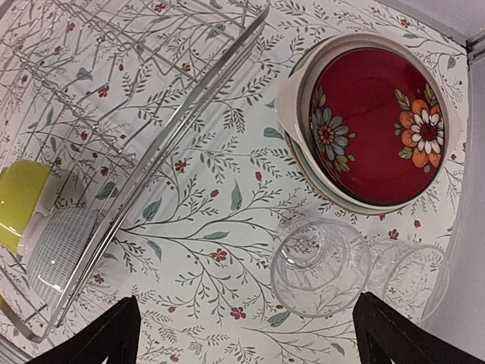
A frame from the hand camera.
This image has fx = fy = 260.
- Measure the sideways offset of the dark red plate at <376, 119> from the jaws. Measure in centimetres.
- 13.1 centimeters to the right
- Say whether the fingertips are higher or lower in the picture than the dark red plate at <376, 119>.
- lower
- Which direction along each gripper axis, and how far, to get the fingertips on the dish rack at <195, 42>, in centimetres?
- 5.7 centimeters to the left, then 12.0 centimeters up, then 25.8 centimeters forward
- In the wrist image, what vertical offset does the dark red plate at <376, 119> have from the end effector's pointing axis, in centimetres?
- 4.5 centimeters up
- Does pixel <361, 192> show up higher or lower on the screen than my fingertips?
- higher
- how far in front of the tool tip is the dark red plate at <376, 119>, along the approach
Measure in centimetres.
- 17.1 centimeters
